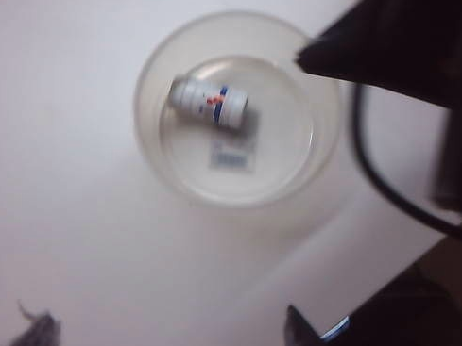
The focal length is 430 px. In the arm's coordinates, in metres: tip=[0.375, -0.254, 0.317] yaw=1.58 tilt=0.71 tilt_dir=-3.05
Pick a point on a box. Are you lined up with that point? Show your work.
Box: at (236, 107)
Where the gripper would land if lowered straight down: (220, 265)
Error right in the picture ≈ 0.013 m
Error up in the picture ≈ 0.127 m
Picture right, in the arm's axes = (cos(yaw), sin(yaw)) = (cos(1.58), sin(1.58)) = (-0.009, 1.000)
Picture up, in the arm's axes = (-sin(yaw), cos(yaw)) = (-1.000, -0.009)
Move = error right * picture right + error up * picture up = 0.013 * (-0.009, 1.000) + 0.127 * (-1.000, -0.009) = (-0.127, 0.012) m
New position = tip + move = (0.375, -0.254) + (-0.127, 0.012) = (0.248, -0.242) m
Distance to move = sqrt((-0.127)^2 + 0.012^2) = 0.128 m
Lined up (within 0.02 m)? 0.128 >= 0.02, so no
